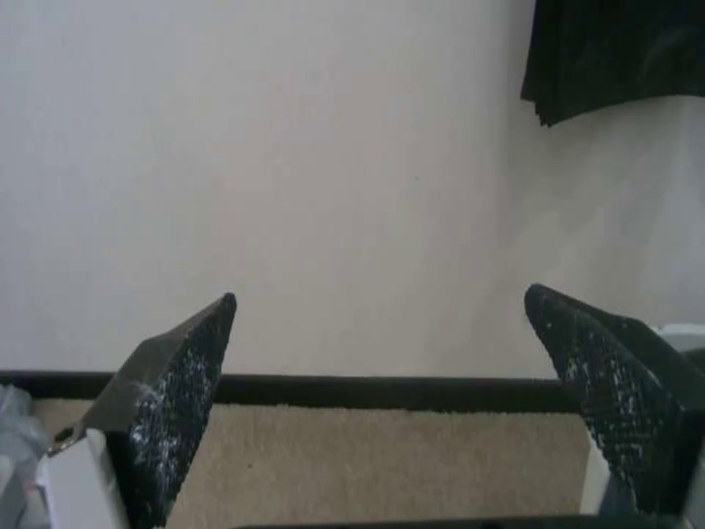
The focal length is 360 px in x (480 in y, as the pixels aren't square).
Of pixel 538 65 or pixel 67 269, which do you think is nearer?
pixel 538 65

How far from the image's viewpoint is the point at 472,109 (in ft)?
1.581

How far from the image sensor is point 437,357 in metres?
0.634

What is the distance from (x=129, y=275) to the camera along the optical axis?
2.084 ft

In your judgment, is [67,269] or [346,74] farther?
[67,269]

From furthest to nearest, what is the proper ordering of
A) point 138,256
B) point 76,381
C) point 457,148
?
point 76,381
point 138,256
point 457,148

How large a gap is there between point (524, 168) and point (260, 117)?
376 millimetres

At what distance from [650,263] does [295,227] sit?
0.544 meters

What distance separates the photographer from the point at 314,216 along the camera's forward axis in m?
0.558

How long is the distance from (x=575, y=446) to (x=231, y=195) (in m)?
0.635

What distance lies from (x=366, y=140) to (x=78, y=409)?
72.2 centimetres

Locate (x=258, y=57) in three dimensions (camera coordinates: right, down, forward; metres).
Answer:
(-0.125, -0.207, 0.478)

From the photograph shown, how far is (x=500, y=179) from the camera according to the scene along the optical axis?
20.22 inches

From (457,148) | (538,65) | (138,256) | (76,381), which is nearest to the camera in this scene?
(538,65)

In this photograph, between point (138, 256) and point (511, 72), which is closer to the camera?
point (511, 72)

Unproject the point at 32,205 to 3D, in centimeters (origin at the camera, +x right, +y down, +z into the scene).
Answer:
(-53.7, -7.4, 59.7)

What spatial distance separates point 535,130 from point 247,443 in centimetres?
59.1

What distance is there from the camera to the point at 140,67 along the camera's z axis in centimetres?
49.7

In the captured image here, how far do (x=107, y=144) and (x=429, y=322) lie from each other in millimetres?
550

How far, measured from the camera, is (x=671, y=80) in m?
0.412

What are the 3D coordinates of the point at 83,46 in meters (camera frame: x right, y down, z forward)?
(-0.372, -0.226, 0.493)

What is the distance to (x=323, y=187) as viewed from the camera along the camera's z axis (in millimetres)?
539

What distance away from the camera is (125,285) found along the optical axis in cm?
64.5
